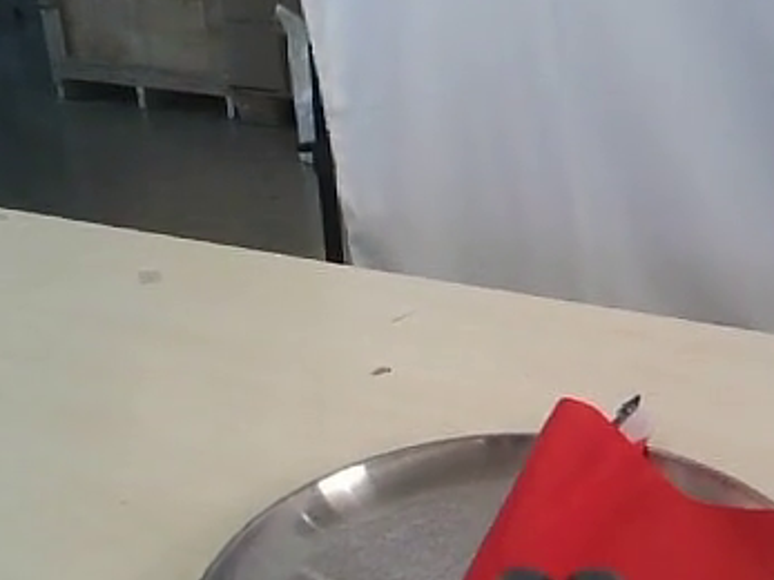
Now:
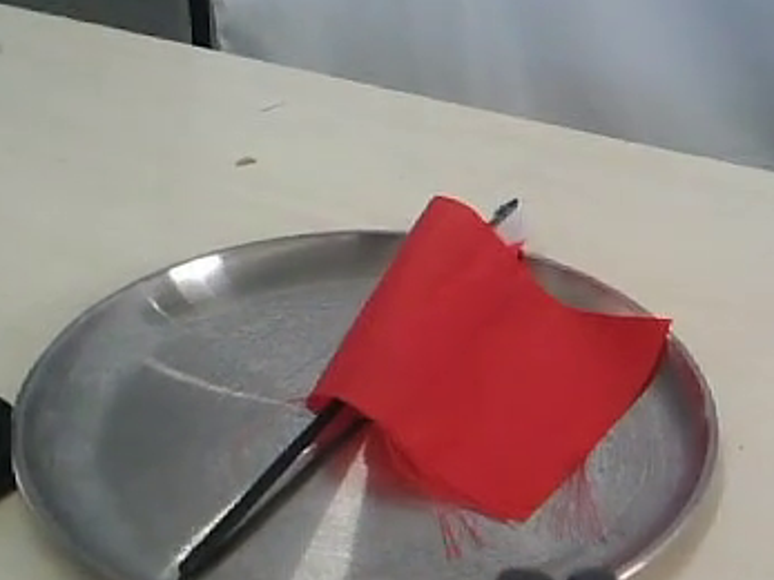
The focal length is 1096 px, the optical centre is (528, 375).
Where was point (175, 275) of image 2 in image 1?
[323, 487]
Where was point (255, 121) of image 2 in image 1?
[389, 332]
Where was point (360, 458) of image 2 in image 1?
out of view
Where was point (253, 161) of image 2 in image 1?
[387, 370]
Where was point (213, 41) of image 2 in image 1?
[343, 250]
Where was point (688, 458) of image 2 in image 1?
out of view
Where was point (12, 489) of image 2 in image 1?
out of view
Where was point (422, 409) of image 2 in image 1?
out of view
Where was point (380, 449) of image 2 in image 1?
out of view
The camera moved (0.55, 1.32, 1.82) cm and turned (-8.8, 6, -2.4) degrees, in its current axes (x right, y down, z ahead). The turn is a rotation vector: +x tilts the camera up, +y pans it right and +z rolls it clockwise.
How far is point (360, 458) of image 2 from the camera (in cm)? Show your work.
In image 1: out of view, so can't triangulate
Estimated depth ≈ 42.4 cm
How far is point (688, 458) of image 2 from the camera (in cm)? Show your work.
In image 1: out of view, so can't triangulate
Estimated depth ≈ 43.1 cm
